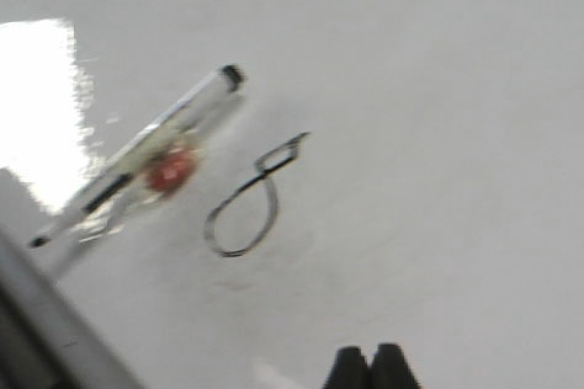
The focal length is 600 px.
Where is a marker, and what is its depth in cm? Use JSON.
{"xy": [185, 115], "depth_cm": 33.4}
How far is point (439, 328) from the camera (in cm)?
22.9
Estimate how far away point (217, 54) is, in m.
0.387
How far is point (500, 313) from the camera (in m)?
0.223
